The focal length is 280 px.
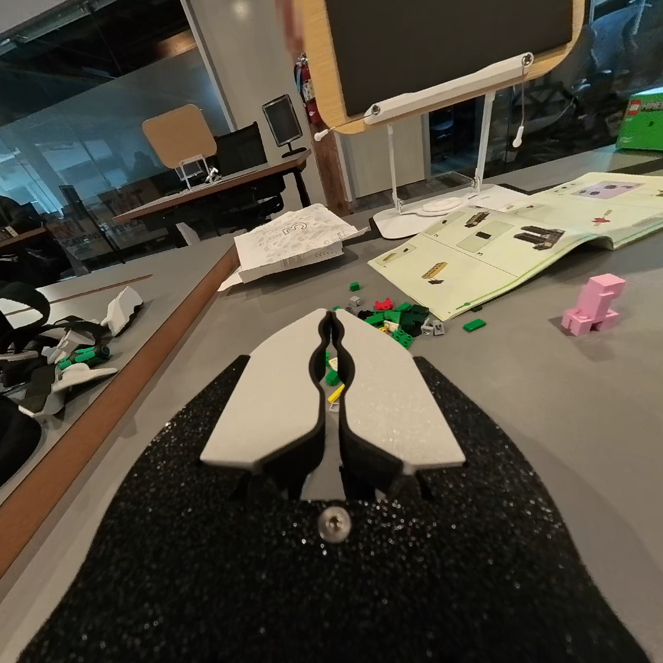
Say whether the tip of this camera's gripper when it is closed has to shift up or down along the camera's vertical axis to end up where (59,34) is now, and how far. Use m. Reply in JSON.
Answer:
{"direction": "up", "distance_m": 3.081}

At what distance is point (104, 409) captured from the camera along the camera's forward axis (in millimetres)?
250

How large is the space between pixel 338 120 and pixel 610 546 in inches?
19.53

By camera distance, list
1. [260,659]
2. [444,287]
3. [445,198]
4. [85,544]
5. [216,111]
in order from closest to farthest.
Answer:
[260,659], [85,544], [444,287], [445,198], [216,111]

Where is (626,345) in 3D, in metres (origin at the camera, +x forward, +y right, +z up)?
(0.186, 0.198, -0.009)

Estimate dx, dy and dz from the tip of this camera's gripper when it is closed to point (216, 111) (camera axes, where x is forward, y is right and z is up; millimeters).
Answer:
(3067, -1330, 2533)

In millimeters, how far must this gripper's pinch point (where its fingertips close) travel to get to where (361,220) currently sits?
475

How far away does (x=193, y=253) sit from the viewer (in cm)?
59.6

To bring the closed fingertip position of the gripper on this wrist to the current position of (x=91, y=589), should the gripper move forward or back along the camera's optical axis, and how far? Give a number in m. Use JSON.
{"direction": "back", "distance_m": 0.099}

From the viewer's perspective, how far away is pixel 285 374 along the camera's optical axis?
88 mm

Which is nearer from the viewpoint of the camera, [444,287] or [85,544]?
[85,544]

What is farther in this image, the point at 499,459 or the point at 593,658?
the point at 499,459

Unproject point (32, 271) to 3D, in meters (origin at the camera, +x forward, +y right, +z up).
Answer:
(2.411, -2.593, 0.516)

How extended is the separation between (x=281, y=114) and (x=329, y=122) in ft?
8.58

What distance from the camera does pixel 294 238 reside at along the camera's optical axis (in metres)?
0.42

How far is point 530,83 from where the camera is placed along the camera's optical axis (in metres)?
2.88

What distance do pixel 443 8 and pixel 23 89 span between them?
515.5cm

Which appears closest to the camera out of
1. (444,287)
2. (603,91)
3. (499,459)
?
(499,459)

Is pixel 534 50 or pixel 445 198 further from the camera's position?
pixel 445 198

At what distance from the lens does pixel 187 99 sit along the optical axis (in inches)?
124.76

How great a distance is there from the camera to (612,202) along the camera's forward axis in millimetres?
343

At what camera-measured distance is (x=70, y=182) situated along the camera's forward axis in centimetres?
371.6

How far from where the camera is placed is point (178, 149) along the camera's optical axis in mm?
1584

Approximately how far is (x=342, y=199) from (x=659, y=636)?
2.63 m

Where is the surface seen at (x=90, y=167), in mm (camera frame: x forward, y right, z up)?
(3613, -3133, 2133)

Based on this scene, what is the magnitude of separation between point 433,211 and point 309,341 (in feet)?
1.49

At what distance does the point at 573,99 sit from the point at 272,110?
9.550 feet
